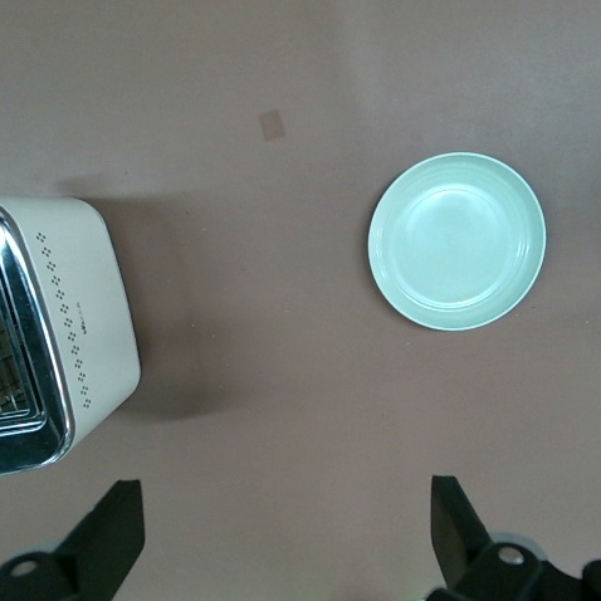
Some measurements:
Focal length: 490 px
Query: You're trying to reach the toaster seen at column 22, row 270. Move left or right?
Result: left
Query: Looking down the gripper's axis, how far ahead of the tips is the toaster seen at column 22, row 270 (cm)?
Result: ~24.5 centimetres
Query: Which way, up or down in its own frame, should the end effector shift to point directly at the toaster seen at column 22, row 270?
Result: up
